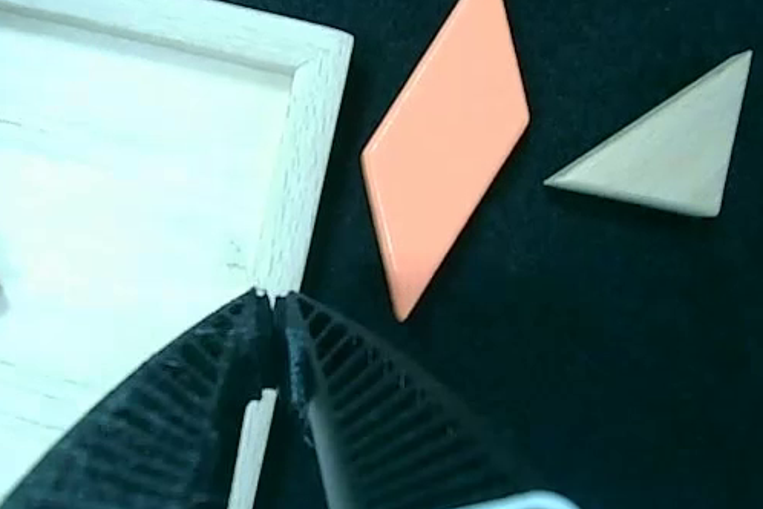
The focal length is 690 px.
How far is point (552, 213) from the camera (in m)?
0.149
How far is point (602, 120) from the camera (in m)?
0.149
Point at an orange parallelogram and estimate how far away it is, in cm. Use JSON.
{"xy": [446, 137], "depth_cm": 13.9}
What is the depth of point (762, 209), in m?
0.151
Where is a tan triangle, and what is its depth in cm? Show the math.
Location: (656, 152)
Edges: (645, 113), (713, 217)
Apparent size = √((713 − 645)² + (217 − 113)²) = 124 px
True size ≈ 2.5 cm
Distance = focal length × true size ÷ apparent size = 690 × 2.5 ÷ 124 = 13.9 cm
